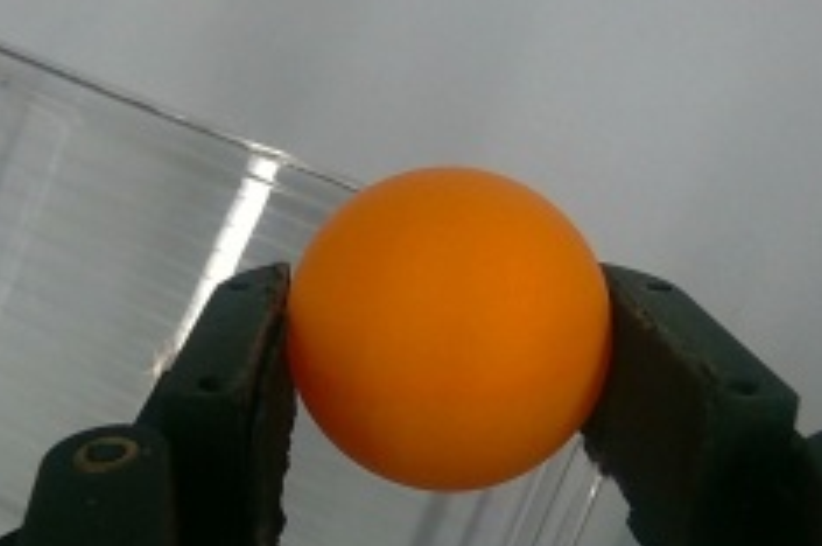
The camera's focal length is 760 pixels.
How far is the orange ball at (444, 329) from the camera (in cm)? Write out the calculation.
True size ~ 3.4 cm
Endpoints: (288, 329), (606, 329)
Size in pixels = 606 - 288 = 318 px
Depth = focal length * true size / size in pixels = 760 * 3.4 / 318 = 8.1 cm
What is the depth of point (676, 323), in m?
0.077
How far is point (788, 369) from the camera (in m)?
0.246
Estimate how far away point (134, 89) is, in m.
0.288
